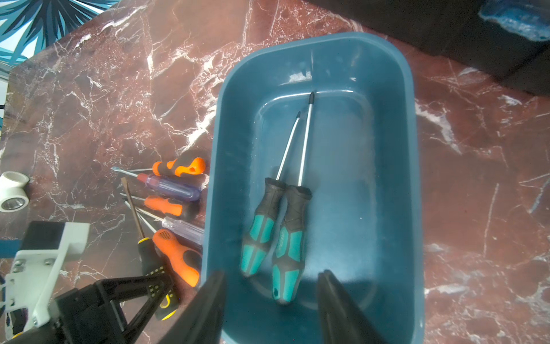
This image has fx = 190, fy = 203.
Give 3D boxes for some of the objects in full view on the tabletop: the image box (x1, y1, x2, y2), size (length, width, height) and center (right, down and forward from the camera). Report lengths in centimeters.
1. orange screwdriver: [132, 195, 200, 221]; [9.7, 2.1, 2.4]; [-14.9, 4.0, 25.9] cm
2. purple screwdriver: [111, 167, 201, 202]; [13.8, 2.1, 1.8]; [-16.3, 1.5, 27.1] cm

